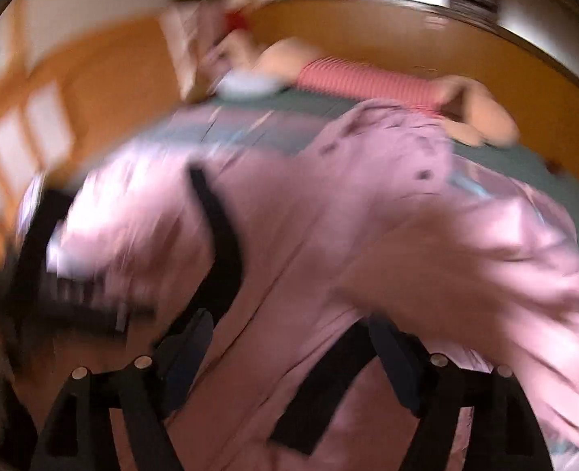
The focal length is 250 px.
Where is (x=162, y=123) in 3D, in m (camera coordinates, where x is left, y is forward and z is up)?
(0.420, 0.691, 0.377)

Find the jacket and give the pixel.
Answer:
(337, 224)

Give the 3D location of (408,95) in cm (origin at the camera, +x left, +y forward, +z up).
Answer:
(-42.2, 71.5, 50.9)

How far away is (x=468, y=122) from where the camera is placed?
629mm

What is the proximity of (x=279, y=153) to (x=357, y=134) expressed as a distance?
0.480ft

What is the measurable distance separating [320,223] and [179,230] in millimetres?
200

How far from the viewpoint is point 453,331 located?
0.201 m

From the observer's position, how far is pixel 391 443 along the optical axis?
146 mm

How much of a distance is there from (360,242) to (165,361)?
0.948 feet

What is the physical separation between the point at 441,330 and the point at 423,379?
184 mm

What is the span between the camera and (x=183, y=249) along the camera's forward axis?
0.314 m

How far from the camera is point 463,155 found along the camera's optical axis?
550 millimetres

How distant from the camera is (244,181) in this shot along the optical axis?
0.395m

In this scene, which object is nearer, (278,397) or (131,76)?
(278,397)

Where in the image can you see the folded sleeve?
(499, 265)

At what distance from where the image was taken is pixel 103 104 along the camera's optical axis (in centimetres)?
57.5

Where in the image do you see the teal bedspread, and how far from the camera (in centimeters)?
(255, 107), 71.6 centimeters

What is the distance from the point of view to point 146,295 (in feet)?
0.820

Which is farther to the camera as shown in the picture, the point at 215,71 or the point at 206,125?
the point at 215,71

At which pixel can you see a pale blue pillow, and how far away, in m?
(243, 84), 0.871 m

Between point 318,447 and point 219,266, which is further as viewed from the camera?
point 219,266
